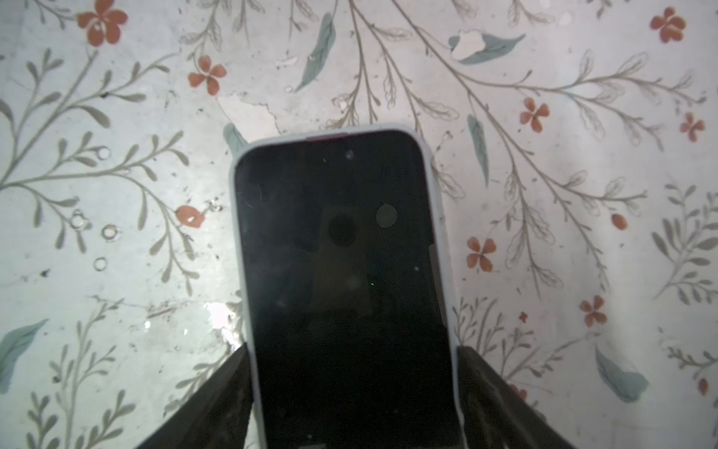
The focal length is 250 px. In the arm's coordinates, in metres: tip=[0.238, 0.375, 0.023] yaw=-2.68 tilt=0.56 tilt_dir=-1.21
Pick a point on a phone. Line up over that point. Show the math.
Phone: pixel (342, 256)
Spot straight below the gripper: (353, 358)
Error right in the picture ≈ -0.004 m
Error up in the picture ≈ 0.037 m
Picture right, in the arm's axes = (cos(yaw), sin(yaw)) = (cos(-2.68), sin(-2.68)) = (-0.895, -0.445)
Picture up, in the arm's axes = (-sin(yaw), cos(yaw)) = (0.445, -0.895)
Move = error right * picture right + error up * picture up = -0.004 * (-0.895, -0.445) + 0.037 * (0.445, -0.895) = (0.020, -0.031) m
Target = tip + move = (0.238, 0.375) + (0.020, -0.031) = (0.258, 0.344) m
Distance to move = sqrt(0.020^2 + (-0.031)^2) = 0.037 m
Already lined up (within 0.02 m)? 0.037 >= 0.02, so no
